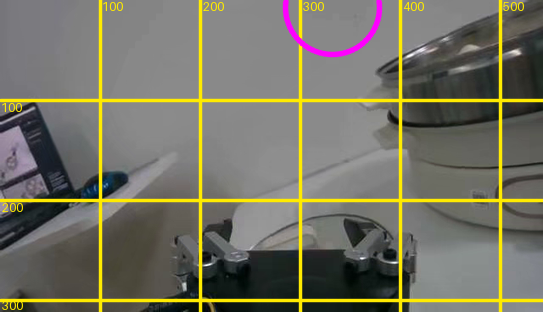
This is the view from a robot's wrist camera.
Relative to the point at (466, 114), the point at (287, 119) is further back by 16.8 inches.
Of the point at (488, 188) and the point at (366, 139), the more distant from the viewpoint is the point at (366, 139).
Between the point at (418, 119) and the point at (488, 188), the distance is 4.2 inches.
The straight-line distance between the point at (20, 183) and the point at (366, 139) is 35.0 inches.
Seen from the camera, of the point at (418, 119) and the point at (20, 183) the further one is the point at (20, 183).
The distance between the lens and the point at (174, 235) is 33.4 inches.
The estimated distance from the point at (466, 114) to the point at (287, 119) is 18.1 inches.
